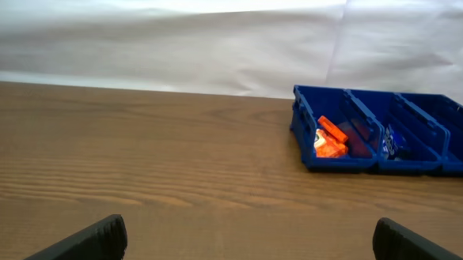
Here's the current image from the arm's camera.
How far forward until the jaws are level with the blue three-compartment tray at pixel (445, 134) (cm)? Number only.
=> 27.8
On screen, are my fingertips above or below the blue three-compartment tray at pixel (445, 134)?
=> below
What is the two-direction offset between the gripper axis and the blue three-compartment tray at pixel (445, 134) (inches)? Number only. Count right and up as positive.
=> [10.8, -3.4]
